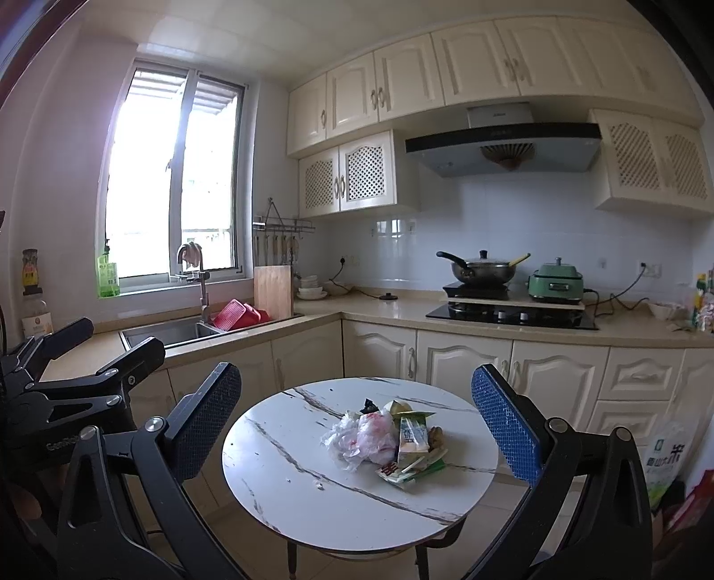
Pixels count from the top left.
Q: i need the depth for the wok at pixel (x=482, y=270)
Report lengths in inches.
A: approximately 40.4 in
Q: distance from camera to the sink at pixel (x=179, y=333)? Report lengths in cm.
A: approximately 106.0 cm
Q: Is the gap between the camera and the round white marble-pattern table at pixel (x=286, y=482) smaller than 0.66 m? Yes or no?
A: yes
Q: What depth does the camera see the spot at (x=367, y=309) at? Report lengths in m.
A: approximately 1.301 m
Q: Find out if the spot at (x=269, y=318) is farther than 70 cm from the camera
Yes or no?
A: yes
